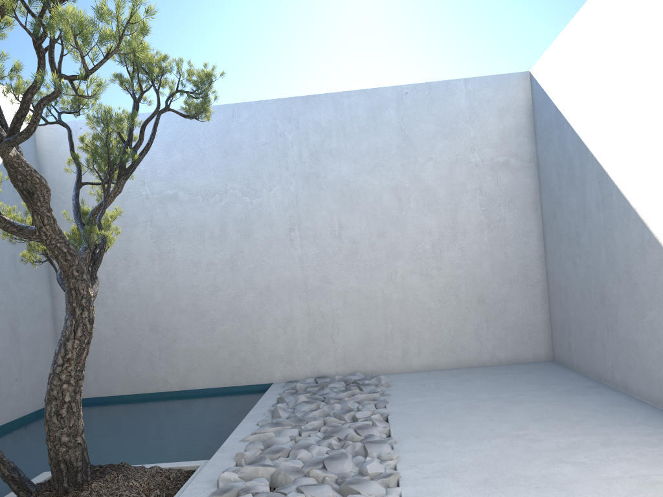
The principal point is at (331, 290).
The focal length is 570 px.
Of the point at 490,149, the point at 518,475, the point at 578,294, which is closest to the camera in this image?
the point at 518,475

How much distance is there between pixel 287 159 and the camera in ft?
18.2

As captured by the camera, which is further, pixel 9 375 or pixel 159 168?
pixel 159 168

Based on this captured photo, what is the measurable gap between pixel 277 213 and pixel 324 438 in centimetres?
266

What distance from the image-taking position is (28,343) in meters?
5.26

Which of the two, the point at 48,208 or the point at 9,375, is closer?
the point at 48,208

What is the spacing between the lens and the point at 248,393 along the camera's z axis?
17.9 feet

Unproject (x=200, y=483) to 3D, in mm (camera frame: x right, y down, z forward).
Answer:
(-665, 983, 2904)

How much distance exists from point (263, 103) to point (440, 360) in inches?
119

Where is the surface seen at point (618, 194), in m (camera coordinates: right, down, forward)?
(1.91, -0.63, 3.80)

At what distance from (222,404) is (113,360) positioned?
1397 millimetres

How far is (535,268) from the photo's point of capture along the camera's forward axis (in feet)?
17.9

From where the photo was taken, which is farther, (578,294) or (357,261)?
(357,261)

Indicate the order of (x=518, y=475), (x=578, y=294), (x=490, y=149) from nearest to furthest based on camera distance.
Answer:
(x=518, y=475), (x=578, y=294), (x=490, y=149)

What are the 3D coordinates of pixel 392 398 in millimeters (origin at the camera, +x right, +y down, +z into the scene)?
(470, 846, 4443)

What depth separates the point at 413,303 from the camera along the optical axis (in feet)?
18.1

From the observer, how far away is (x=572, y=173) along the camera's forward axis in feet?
15.0

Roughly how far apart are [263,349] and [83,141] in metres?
2.93

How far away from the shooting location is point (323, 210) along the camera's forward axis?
5548 mm

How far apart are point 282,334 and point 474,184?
235cm

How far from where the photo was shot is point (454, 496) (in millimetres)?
2457

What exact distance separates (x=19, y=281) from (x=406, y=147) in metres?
3.79

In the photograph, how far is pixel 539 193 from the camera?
17.8ft
